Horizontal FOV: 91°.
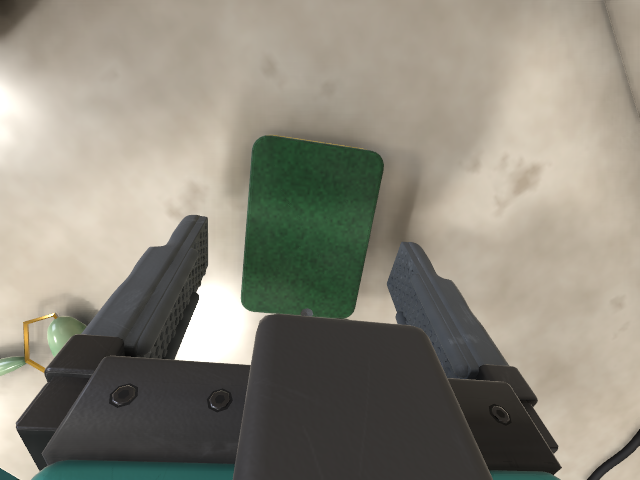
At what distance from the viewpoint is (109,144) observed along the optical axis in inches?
6.70

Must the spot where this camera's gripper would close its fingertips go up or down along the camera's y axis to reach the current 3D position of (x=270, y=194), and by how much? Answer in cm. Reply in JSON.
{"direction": "up", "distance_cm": 2.9}

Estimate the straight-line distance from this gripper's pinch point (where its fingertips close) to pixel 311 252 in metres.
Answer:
0.008

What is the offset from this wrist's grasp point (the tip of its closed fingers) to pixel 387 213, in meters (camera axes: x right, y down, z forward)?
(0.050, -0.023, 0.038)

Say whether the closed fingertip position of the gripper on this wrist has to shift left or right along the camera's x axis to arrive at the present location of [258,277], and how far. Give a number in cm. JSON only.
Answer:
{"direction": "left", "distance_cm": 2.5}

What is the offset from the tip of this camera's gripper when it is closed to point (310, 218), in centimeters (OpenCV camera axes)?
(0.3, -1.7, 0.2)

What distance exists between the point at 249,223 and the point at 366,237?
0.061 metres

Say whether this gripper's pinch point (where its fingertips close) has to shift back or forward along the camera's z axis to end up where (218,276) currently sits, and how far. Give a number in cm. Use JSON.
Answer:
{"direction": "forward", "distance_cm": 4.2}

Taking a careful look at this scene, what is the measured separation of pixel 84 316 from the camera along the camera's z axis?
0.201 metres

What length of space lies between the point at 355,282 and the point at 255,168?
0.080 metres

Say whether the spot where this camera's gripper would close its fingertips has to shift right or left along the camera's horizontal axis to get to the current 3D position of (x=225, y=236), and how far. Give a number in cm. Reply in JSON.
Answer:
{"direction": "left", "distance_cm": 5.0}

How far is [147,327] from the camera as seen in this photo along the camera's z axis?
0.284 ft

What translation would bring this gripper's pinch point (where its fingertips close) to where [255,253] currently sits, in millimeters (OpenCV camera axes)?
(-26, 1, 5)

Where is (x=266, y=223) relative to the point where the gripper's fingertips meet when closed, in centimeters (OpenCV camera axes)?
(-1.9, -1.5, 0.1)

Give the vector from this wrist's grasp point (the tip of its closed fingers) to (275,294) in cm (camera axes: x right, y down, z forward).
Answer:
(-1.7, 2.3, 1.4)

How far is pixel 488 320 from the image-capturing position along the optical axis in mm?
229

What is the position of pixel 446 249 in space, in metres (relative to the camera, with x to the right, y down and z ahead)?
(0.083, 0.006, 0.207)

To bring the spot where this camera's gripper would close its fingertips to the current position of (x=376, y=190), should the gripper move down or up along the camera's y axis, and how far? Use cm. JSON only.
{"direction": "up", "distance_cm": 3.1}

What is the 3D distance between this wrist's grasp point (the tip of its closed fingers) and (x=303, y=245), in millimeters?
7

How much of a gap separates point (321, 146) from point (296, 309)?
3.49 inches
